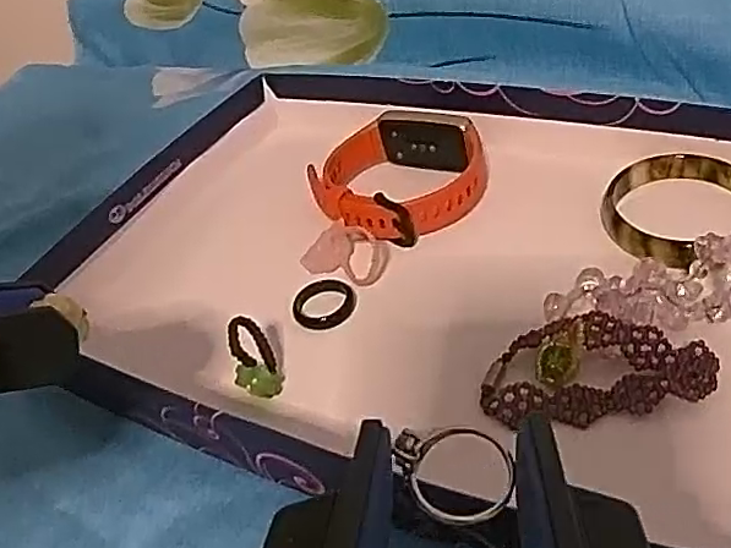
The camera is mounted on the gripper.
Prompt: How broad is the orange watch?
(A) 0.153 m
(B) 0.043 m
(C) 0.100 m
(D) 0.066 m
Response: D

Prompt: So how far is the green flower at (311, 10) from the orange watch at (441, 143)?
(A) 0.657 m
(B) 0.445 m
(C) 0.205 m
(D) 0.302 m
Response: C

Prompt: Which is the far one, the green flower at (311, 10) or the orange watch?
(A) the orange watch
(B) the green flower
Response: B

